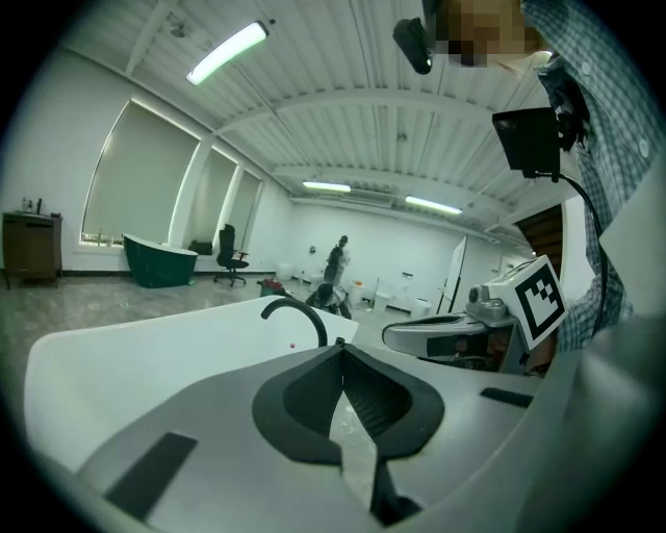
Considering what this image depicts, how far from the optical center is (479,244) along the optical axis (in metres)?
3.544

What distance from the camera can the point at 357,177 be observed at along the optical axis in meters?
3.039

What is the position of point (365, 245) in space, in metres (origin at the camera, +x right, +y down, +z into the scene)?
(0.818, -0.567, 4.451)

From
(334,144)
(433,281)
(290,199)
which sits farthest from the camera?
(290,199)

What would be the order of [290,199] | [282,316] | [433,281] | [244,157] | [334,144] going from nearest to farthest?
[282,316] → [334,144] → [244,157] → [433,281] → [290,199]

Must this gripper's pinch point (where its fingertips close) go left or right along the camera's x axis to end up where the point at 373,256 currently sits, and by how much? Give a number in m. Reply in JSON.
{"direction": "right", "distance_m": 1.007}

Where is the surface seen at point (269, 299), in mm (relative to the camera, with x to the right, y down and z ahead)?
(-559, 283, 1214)

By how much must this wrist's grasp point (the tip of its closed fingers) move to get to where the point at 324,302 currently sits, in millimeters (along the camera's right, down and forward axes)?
(-177, 431, 1878)

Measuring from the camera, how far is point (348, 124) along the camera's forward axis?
188.0 cm

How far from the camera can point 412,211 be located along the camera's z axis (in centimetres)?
411.5

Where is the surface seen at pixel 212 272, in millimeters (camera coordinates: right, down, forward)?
(-2820, 167, 3027)

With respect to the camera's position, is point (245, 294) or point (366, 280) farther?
point (366, 280)

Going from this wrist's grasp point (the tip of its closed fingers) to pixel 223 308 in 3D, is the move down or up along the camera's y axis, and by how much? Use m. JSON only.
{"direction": "down", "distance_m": 0.212}

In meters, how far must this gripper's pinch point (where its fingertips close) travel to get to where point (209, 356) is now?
0.779

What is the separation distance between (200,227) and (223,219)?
56.5 centimetres

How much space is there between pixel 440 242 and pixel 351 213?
8.862 ft

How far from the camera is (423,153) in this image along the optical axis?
6.678ft

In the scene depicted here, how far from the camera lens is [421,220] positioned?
376.4 centimetres

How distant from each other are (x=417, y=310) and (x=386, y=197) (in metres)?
2.980

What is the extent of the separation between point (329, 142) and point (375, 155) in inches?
33.85

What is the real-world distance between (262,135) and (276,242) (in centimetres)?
307.0

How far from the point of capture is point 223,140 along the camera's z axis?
230.2 centimetres

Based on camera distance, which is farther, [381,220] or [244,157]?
[381,220]

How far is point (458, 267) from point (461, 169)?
168.1cm

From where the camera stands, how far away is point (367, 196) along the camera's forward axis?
154.45 inches

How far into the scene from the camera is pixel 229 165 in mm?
2761

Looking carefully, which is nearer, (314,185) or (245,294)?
(245,294)
